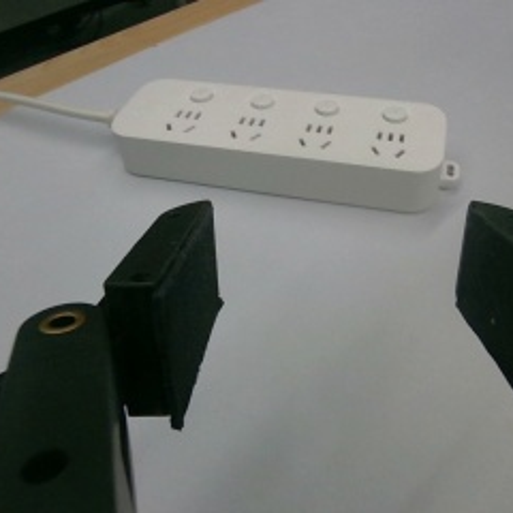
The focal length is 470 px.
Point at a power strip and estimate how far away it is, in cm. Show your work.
Position in the image: (334, 148)
Edges: (111, 127), (443, 160)
Size in the image = sqrt((443 - 111)^2 + (160 - 127)^2) = 334 px
True size: about 20.1 cm
Distance from the camera = focal length * true size / size in the image = 470 * 20.1 / 334 = 28.3 cm
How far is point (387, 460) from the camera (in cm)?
18.4
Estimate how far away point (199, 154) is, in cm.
27.8
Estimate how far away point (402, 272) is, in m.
0.245
